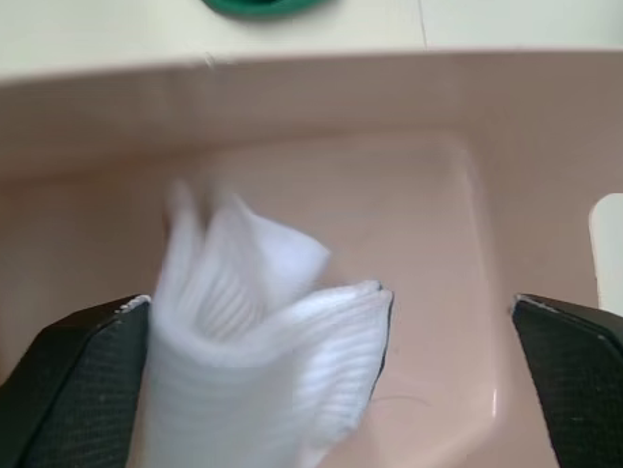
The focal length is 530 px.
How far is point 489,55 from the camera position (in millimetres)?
136

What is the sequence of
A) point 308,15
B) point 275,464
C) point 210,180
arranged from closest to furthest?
point 275,464 < point 210,180 < point 308,15

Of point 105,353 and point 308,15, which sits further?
point 308,15

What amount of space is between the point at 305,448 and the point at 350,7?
0.558 ft

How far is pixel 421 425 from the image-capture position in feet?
0.754

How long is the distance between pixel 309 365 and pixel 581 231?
0.458 feet

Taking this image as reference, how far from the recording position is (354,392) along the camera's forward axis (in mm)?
152

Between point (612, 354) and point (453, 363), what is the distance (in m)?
0.175

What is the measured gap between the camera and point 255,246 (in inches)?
5.93

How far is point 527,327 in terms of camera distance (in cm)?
9.7

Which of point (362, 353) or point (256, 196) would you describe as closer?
point (362, 353)

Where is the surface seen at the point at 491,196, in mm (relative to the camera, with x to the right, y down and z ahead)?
(80, -17, 240)

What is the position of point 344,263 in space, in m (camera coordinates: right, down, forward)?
(0.013, 0.011, 0.206)

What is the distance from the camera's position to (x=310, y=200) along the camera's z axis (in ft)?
0.643

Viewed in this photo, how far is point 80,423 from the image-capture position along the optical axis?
6.6 centimetres

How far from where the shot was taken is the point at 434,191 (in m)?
0.232

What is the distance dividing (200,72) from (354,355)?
0.301 ft

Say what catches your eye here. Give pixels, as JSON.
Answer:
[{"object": "tub", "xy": [264, 108]}]
